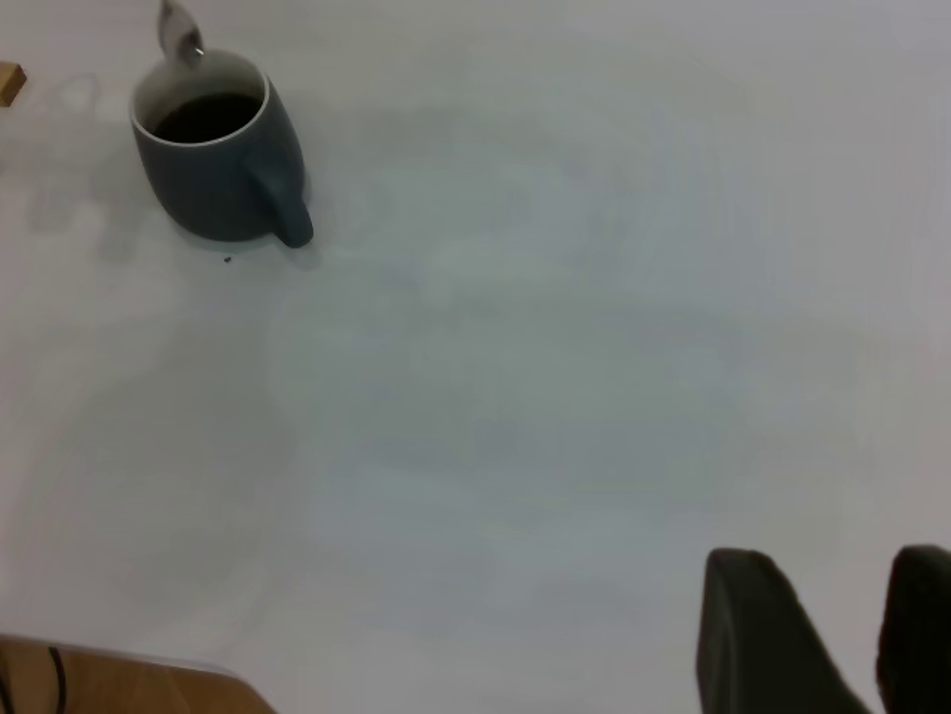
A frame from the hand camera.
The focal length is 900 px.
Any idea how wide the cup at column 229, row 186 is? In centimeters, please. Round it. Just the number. 9
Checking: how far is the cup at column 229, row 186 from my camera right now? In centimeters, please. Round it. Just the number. 55
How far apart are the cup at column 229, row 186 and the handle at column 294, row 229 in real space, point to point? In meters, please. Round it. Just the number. 0.05
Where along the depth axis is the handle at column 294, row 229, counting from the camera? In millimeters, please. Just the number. 568
